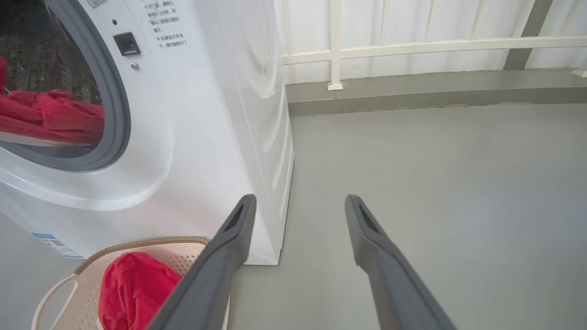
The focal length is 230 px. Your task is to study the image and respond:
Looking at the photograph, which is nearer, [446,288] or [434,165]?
[446,288]

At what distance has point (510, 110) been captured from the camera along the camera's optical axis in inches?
36.99

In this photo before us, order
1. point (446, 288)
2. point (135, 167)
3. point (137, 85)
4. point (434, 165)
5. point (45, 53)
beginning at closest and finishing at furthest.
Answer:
point (137, 85) < point (135, 167) < point (446, 288) < point (45, 53) < point (434, 165)

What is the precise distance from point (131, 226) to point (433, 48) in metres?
1.36

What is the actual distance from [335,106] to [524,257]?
34.32 inches

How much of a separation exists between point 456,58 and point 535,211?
3.095 ft

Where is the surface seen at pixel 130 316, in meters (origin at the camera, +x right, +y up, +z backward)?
(-0.281, -0.228, -0.384)

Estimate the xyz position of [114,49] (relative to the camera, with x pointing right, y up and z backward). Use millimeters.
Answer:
(-204, 157, -250)

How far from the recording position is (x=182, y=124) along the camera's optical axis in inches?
11.32

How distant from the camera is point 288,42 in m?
1.10

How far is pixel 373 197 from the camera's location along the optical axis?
676 mm

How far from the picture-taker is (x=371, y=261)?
0.269 feet

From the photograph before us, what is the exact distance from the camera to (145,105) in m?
0.29

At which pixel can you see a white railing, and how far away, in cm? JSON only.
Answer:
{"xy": [412, 45], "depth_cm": 103.9}

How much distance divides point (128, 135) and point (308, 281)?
0.45 meters

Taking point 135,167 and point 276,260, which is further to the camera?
point 276,260

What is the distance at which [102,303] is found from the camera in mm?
392

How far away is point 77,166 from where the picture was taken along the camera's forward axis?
0.38m
